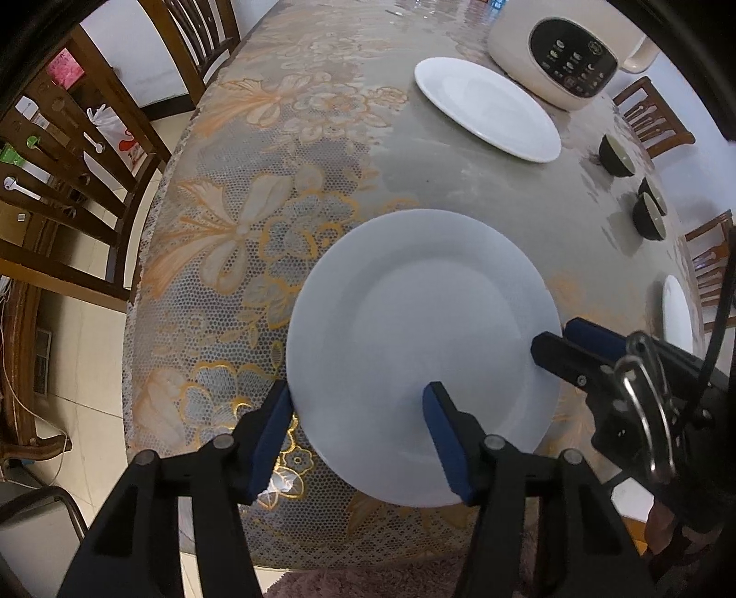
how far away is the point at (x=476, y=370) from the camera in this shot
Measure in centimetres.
13.0cm
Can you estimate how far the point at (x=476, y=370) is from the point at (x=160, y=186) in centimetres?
22.3cm
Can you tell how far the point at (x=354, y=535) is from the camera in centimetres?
11.4cm
